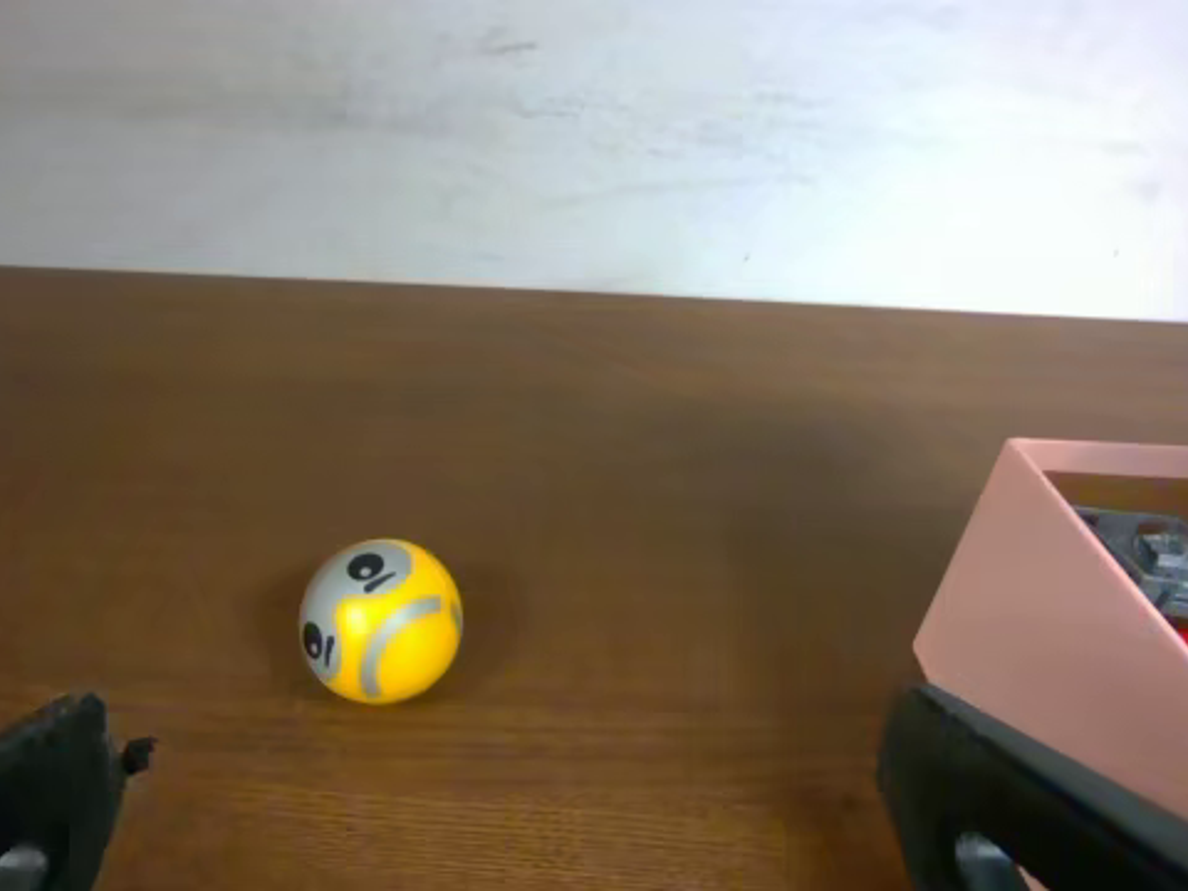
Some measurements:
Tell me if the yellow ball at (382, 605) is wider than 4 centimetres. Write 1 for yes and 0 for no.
1
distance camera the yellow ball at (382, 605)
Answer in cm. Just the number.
27.4
